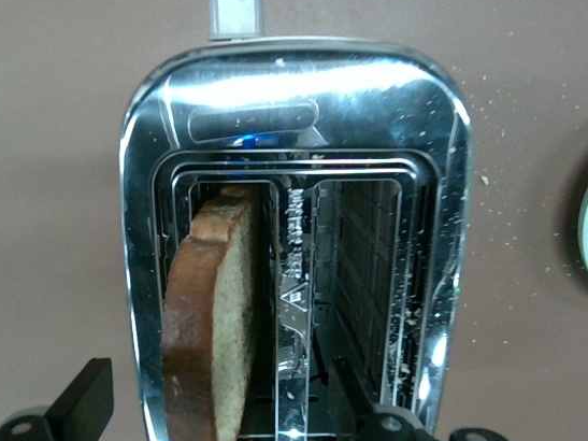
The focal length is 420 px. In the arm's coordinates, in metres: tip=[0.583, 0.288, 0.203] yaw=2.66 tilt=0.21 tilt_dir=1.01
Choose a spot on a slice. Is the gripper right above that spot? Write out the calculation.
Slice: at (206, 342)
Spot straight below the gripper: (221, 370)
Offset right in the image ≈ -0.003 m
Offset up in the image ≈ 0.025 m
Image right, in the arm's axes = (cos(yaw), sin(yaw)) = (cos(2.66), sin(2.66)) = (-0.886, 0.463)
Image up, in the arm's axes = (-sin(yaw), cos(yaw)) = (-0.463, -0.886)
Move = offset right × image right + offset up × image up = -0.003 × (-0.886, 0.463) + 0.025 × (-0.463, -0.886) = (-0.009, -0.024) m
Goal = tip + move = (0.583, 0.288) + (-0.009, -0.024) = (0.574, 0.264) m
Length of the move = √((-0.009)² + (-0.024)²) = 0.026 m
Lined up (within 0.02 m)? 0.026 ≥ 0.02, so no
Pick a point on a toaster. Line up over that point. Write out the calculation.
Toaster: at (347, 130)
Spot straight below the gripper: (221, 370)
Offset right in the image ≈ 0.050 m
Offset up in the image ≈ 0.090 m
Image right, in the arm's axes = (cos(yaw), sin(yaw)) = (cos(2.66), sin(2.66)) = (-0.886, 0.463)
Image up, in the arm's axes = (-sin(yaw), cos(yaw)) = (-0.463, -0.886)
Move = offset right × image right + offset up × image up = 0.050 × (-0.886, 0.463) + 0.090 × (-0.463, -0.886) = (-0.086, -0.057) m
Goal = tip + move = (0.583, 0.288) + (-0.086, -0.057) = (0.497, 0.231) m
Length of the move = √((-0.086)² + (-0.057)²) = 0.103 m
Lined up before moving (within 0.02 m)? 0.103 ≥ 0.02, so no
